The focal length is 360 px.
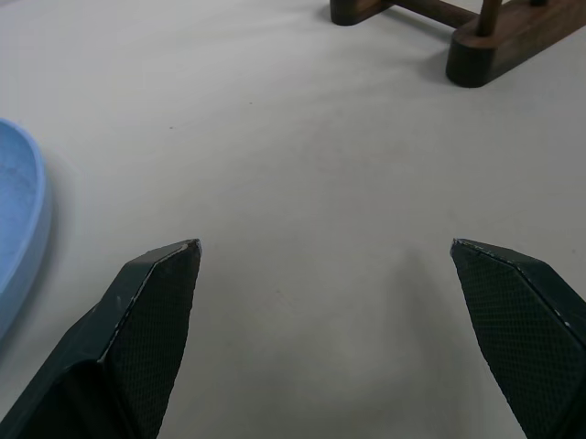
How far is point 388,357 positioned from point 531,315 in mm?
46

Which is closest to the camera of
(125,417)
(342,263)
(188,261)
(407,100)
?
(125,417)

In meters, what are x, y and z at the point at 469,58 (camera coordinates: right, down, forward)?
(0.083, -0.076, 0.168)

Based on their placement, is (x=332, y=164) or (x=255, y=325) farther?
(x=332, y=164)

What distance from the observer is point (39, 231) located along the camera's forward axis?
0.13 metres

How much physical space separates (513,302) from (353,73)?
164 mm

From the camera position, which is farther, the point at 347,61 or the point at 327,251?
the point at 347,61

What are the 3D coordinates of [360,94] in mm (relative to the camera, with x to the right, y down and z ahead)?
(35, -66, 190)

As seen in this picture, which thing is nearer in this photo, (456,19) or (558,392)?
(558,392)

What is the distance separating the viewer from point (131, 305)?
63mm

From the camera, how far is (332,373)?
10.5 centimetres

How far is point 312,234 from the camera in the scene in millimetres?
137

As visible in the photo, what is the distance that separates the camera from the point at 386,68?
20.1 cm

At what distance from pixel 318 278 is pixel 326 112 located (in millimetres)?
96

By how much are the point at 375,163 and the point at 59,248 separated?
13.8cm

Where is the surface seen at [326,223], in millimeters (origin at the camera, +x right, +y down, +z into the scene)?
(13, 1, 140)

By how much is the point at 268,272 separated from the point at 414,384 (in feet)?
0.19

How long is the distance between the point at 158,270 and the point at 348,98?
147 mm

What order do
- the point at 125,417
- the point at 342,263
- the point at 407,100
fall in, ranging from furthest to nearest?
1. the point at 407,100
2. the point at 342,263
3. the point at 125,417

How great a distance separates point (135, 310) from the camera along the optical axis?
64mm

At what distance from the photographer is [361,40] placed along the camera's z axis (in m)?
0.22

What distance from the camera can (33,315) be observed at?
0.13 metres

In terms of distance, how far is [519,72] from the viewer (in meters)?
0.18
